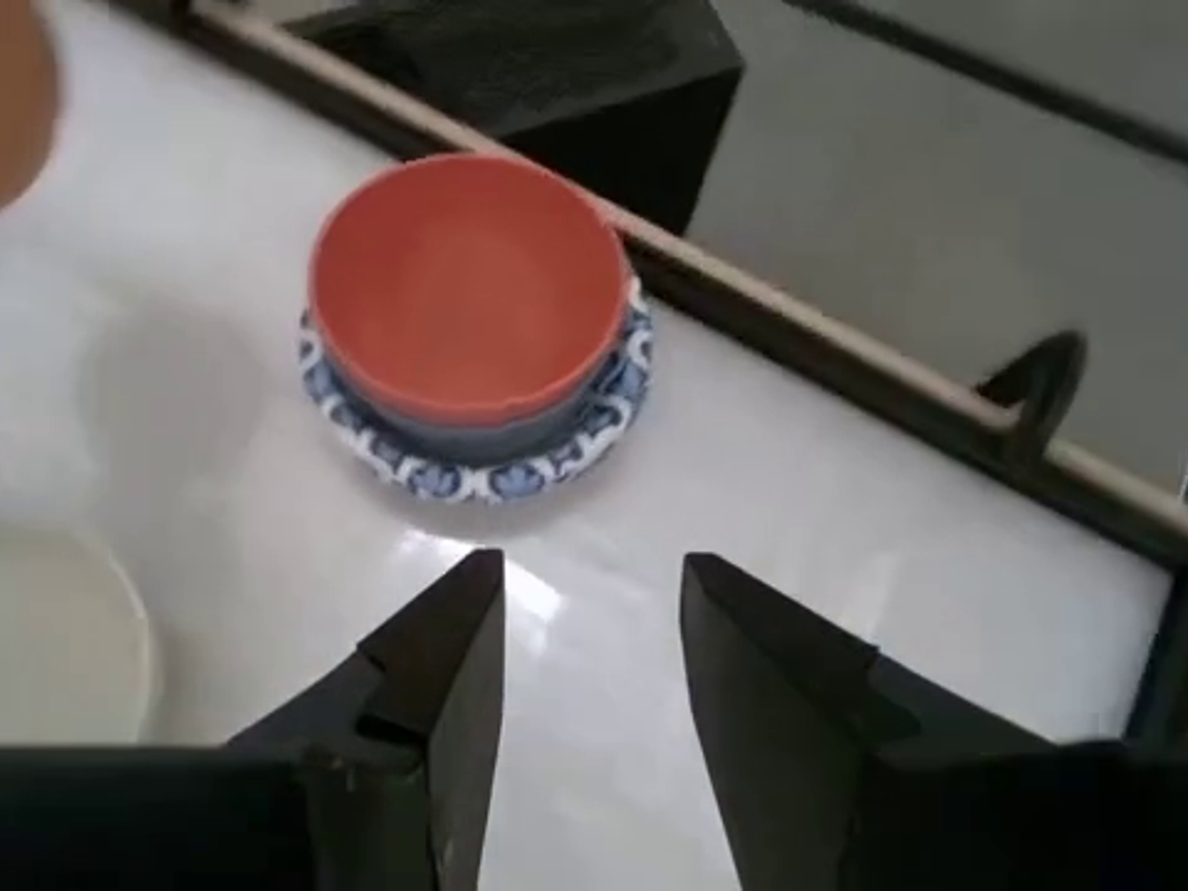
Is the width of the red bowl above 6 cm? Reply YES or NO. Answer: YES
